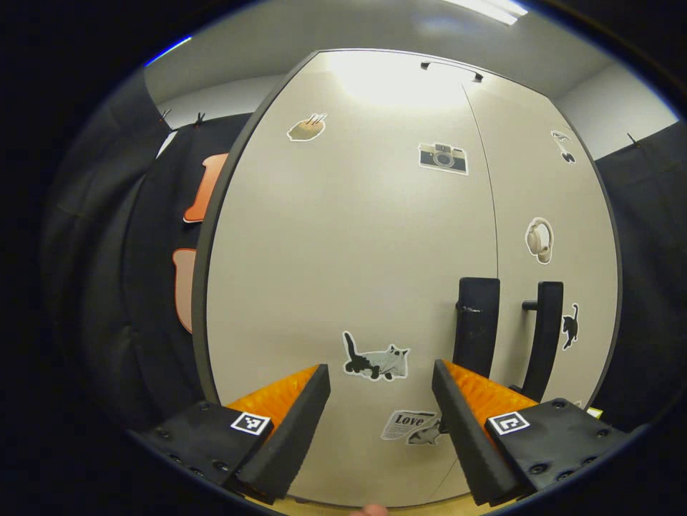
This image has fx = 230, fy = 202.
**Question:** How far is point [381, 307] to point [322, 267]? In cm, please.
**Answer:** 5.8 cm.

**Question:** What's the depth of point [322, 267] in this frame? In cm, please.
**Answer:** 17.9 cm.

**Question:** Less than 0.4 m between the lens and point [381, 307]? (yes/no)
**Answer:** Yes.

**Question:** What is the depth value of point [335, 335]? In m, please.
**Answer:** 0.167 m.

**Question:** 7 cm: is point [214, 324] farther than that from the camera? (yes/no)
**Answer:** Yes.

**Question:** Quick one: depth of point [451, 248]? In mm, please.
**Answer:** 174 mm.

